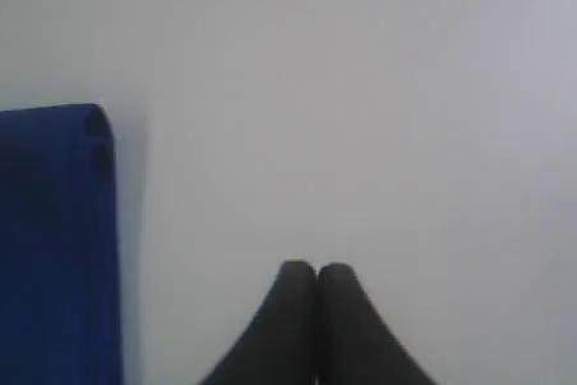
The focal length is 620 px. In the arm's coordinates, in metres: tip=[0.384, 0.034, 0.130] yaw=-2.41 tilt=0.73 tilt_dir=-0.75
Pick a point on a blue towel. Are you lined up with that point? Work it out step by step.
Blue towel: at (15, 339)
Where the gripper would land if lowered vertically: (329, 352)
Error right in the picture ≈ -0.113 m
Error up in the picture ≈ 0.003 m
Picture right, in the arm's axes = (cos(yaw), sin(yaw)) = (cos(-2.41), sin(-2.41)) = (-0.744, -0.668)
Picture up, in the arm's axes = (-sin(yaw), cos(yaw)) = (0.668, -0.744)
Move = error right × picture right + error up × picture up = -0.113 × (-0.744, -0.668) + 0.003 × (0.668, -0.744) = (0.086, 0.073) m
Target = tip + move = (0.384, 0.034) + (0.086, 0.073) = (0.470, 0.107) m
Length of the move = √(0.086² + 0.073²) = 0.113 m
Lined up (within 0.02 m)? 0.113 ≥ 0.02, so no
